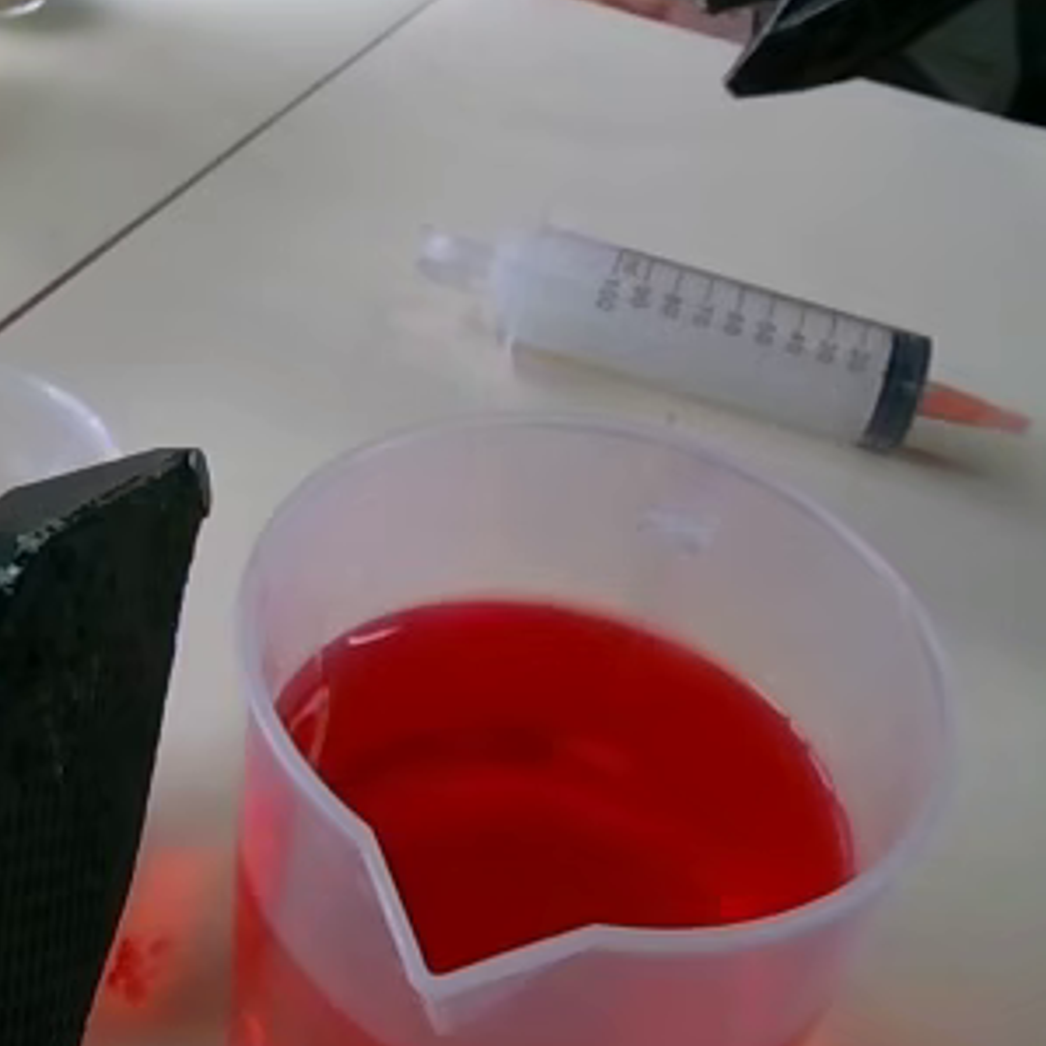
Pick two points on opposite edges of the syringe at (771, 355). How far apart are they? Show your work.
Real span ≈ 19.1 cm
Endpoints: (420, 252), (1021, 429)
Apparent span = √((1021 − 420)² + (429 − 252)²) = 627 px
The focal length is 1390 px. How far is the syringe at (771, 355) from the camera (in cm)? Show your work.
Depth = focal length × real span / apparent span = 1390 × 19.1 / 627 = 42.3 cm
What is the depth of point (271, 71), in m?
0.563
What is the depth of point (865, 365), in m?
0.396
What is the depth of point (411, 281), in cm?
44.3
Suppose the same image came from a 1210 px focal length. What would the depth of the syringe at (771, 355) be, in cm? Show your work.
Depth = focal length × real span / apparent span = 1210 × 19.1 / 627 = 36.9 cm
